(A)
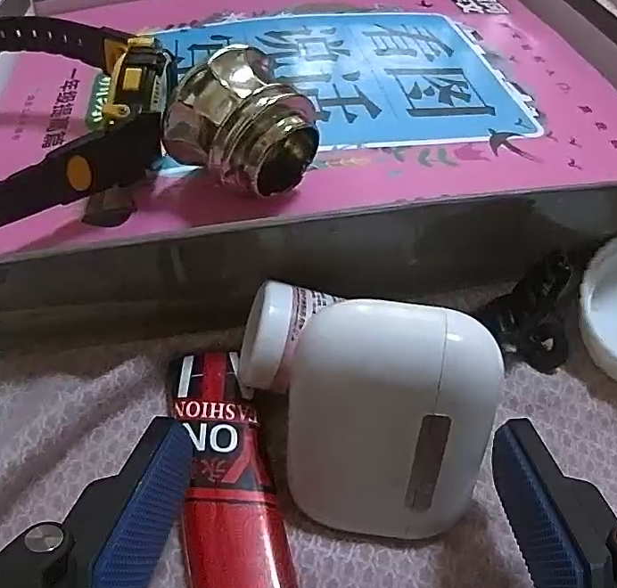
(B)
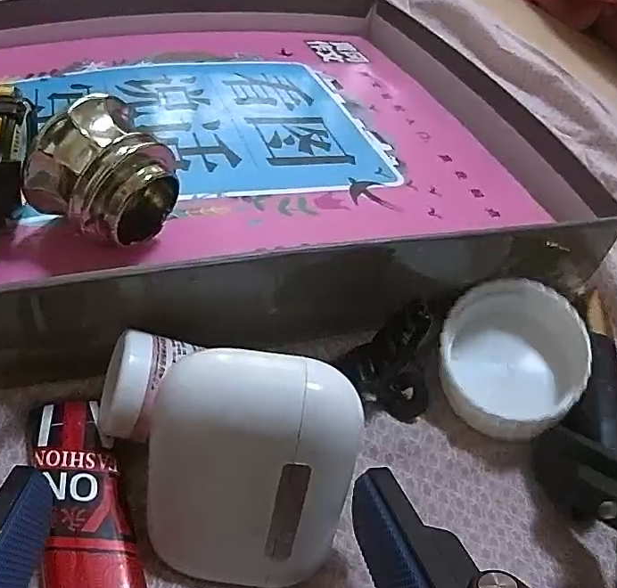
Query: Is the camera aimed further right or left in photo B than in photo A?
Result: right
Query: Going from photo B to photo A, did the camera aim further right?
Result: no
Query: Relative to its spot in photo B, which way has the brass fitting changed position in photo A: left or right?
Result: right
